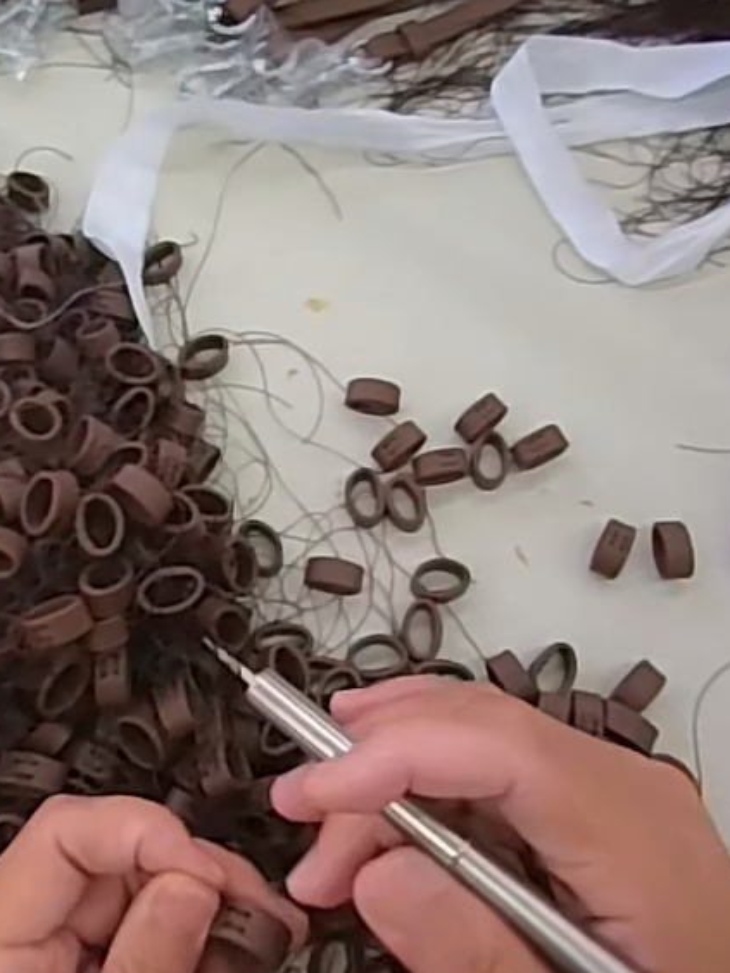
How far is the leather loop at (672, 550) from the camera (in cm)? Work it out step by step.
Edges: (672, 520), (672, 580)
Actual size: about 2.2 cm
Size in pixels = 580 - 520 = 60 px
Focal length: about 960 px
Distance from the camera = focal length * actual size / size in pixels = 960 * 2.2 / 60 = 35.2 cm
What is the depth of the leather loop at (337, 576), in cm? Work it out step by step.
Edges: (303, 569), (363, 583)
Actual size: about 2.3 cm
Size in pixels = sqrt((363 - 303)^2 + (583 - 569)^2) = 62 px
Distance from the camera = focal length * actual size / size in pixels = 960 * 2.3 / 62 = 35.6 cm
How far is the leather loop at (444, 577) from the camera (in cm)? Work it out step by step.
Edges: (409, 581), (471, 581)
Actual size: about 2.3 cm
Size in pixels = 471 - 409 = 62 px
Distance from the camera = focal length * actual size / size in pixels = 960 * 2.3 / 62 = 35.6 cm
